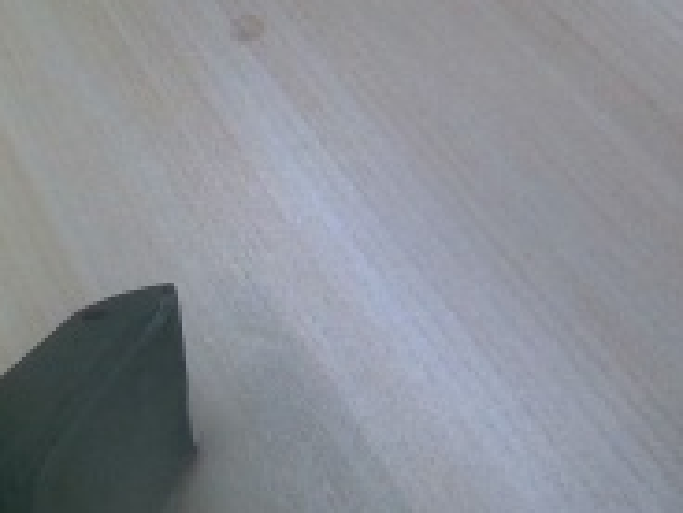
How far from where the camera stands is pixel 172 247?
121 millimetres

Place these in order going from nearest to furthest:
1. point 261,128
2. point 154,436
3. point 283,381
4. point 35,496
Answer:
point 35,496 → point 154,436 → point 283,381 → point 261,128

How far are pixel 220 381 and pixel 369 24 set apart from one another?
6.7cm

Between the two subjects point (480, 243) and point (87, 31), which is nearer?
point (480, 243)

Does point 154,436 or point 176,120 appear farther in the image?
point 176,120

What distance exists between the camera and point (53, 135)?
0.133 m

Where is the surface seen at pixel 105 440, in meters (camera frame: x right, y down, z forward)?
(-0.021, 0.016, 0.074)

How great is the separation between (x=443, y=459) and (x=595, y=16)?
0.081 m

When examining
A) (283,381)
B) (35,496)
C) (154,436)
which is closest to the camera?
(35,496)

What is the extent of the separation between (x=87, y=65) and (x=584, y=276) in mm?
89

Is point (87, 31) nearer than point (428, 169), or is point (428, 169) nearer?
point (428, 169)

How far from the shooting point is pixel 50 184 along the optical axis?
0.129 m

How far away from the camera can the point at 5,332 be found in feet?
0.382

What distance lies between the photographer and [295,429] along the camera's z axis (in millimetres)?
104

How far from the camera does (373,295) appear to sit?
0.113 meters

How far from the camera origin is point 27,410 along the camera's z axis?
6.8cm

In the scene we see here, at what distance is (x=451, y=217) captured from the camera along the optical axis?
0.387 feet

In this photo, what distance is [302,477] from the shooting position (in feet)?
0.331

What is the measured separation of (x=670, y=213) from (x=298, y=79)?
6.3cm

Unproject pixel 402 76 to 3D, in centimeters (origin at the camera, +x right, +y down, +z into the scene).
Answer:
(1.0, -2.9, 13.3)

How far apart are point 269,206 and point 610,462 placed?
0.061 meters

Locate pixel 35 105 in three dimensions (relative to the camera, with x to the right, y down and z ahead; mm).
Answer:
(-49, -24, 137)
